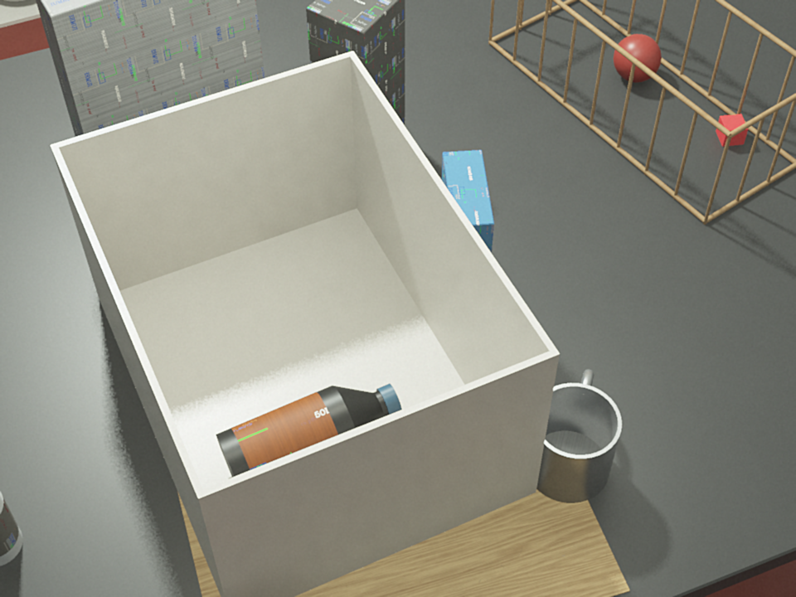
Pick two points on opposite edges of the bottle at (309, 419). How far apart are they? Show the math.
Actual size ≈ 16.7 cm
Edges: (223, 454), (392, 387)
Size in the image = √((392 − 223)² + (454 − 387)²) = 182 px
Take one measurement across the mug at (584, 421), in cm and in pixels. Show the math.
Actual size ≈ 12.2 cm
Edges: (571, 503), (593, 372)
Size in the image = √((593 − 571)² + (503 − 372)²) = 133 px
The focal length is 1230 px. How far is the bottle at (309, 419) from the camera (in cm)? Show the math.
Depth = focal length × actual size ÷ size in the image = 1230 × 16.7 ÷ 182 = 112.9 cm
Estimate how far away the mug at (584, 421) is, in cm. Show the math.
Depth = focal length × actual size ÷ size in the image = 1230 × 12.2 ÷ 133 = 112.8 cm
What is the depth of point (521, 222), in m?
1.35
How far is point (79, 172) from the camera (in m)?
1.14
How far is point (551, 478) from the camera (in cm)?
110.5
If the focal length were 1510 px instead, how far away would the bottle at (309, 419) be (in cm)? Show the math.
Depth = focal length × actual size ÷ size in the image = 1510 × 16.7 ÷ 182 = 138.6 cm
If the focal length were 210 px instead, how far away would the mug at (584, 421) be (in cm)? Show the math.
Depth = focal length × actual size ÷ size in the image = 210 × 12.2 ÷ 133 = 19.3 cm
